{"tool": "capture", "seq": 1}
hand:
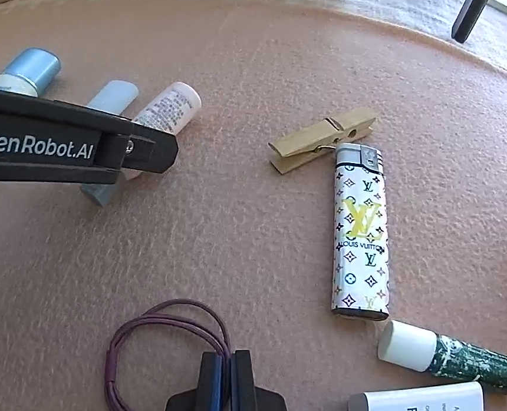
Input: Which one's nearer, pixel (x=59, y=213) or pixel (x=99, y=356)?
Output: Pixel (x=99, y=356)
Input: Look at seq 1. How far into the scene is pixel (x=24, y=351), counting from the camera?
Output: 12.3 centimetres
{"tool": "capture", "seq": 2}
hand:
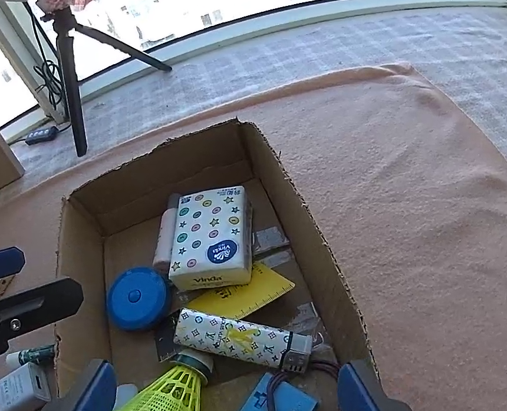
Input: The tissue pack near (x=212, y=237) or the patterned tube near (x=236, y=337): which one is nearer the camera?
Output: The patterned tube
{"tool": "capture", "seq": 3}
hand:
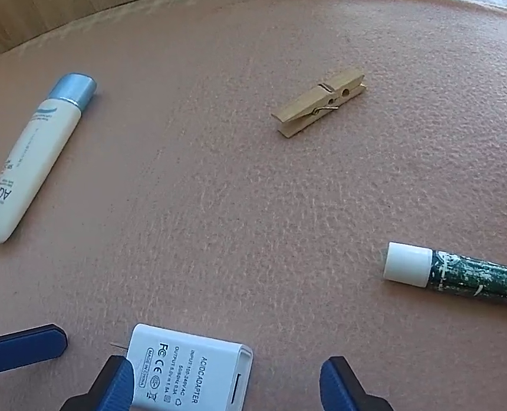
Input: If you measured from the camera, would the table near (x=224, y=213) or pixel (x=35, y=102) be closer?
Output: The table near (x=224, y=213)
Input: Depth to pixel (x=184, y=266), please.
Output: 17.1 centimetres
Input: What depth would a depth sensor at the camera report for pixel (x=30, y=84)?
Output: 34.1 centimetres
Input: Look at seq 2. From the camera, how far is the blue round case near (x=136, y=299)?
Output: 24.8 centimetres
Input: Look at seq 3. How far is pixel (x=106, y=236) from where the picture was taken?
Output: 19.4 centimetres
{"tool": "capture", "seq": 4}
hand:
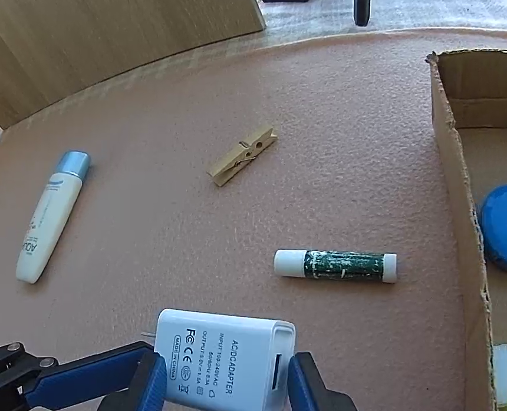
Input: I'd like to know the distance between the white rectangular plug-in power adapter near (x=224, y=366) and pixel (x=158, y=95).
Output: 34.9 centimetres
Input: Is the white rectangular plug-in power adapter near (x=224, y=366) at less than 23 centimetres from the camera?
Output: Yes
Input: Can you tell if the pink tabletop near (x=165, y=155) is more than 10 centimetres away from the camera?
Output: Yes
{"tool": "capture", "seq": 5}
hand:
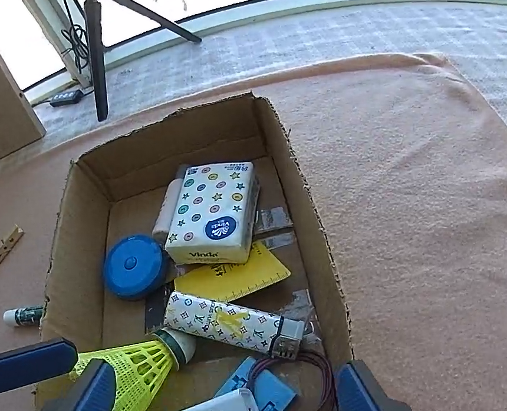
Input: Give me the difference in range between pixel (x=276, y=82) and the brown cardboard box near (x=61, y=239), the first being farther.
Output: 15.3 centimetres
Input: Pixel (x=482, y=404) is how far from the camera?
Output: 16.0 centimetres
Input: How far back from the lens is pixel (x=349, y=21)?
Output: 46.5 centimetres
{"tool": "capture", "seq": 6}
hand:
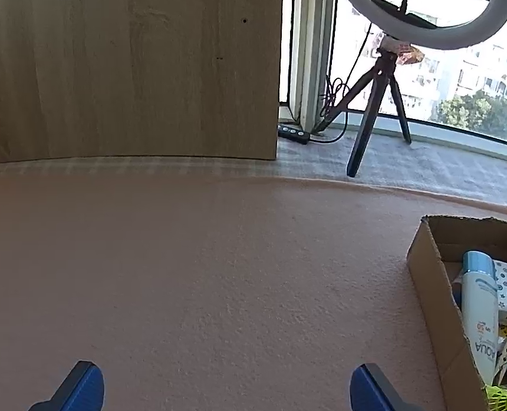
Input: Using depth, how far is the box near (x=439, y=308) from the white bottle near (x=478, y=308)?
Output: 4.1 centimetres
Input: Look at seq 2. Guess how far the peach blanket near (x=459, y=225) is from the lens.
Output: 25.2 centimetres
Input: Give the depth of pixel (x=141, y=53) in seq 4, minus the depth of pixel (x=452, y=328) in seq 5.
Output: 25.1 centimetres
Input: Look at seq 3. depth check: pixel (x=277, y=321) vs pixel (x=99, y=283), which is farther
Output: Pixel (x=99, y=283)
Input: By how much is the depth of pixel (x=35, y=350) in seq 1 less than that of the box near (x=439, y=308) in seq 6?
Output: 17.5 centimetres
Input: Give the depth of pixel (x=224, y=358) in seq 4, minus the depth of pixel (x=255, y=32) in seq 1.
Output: -13.3 centimetres
